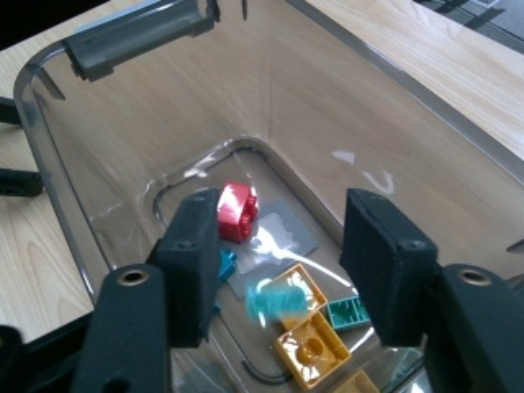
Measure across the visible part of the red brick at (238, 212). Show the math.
True span ≈ 4.3 cm
Endpoints: (238, 184), (238, 243)
Apparent span = 243 - 184 = 59 px
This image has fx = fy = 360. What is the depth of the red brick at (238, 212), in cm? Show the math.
Distance from the camera = focal length * true span / apparent span = 360 * 4.3 / 59 = 26.2 cm
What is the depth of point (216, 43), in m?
0.250
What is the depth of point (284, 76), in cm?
25.2
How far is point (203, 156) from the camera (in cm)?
31.2
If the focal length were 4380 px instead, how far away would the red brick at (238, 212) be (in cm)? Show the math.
Distance from the camera = focal length * true span / apparent span = 4380 * 4.3 / 59 = 319.2 cm
